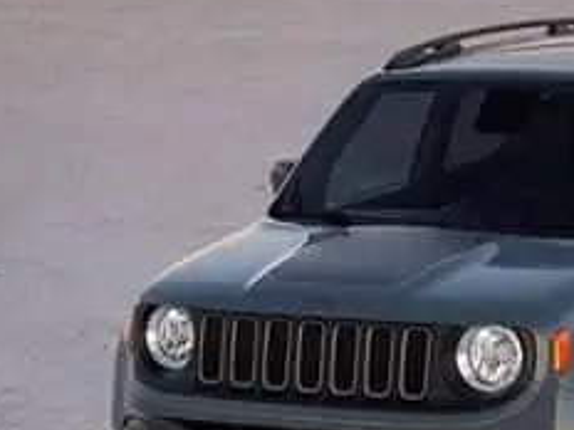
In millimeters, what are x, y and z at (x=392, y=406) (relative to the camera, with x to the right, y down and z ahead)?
(286, 523, 7645)

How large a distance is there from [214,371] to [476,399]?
31.2 inches

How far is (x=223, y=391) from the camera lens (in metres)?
7.88

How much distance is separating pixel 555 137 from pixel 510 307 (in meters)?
1.23

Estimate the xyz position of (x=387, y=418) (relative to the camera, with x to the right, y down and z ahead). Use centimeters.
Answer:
(27, 55, 759)

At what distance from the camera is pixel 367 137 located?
16.0 metres

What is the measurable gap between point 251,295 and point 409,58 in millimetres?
1635

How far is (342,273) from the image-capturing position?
7.91 meters

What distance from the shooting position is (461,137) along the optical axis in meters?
8.84

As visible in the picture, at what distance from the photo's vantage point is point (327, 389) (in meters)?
7.71

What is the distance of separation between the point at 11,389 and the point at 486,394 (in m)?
4.60

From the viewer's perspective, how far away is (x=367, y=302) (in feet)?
25.3

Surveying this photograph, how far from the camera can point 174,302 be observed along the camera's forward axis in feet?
26.3

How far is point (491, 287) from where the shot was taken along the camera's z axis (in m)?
7.74

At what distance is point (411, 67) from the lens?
30.1 ft

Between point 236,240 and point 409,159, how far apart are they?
859 millimetres

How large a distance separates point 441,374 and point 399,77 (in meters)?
1.73

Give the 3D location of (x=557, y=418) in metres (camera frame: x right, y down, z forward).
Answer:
(0.73, 0.55, 7.53)
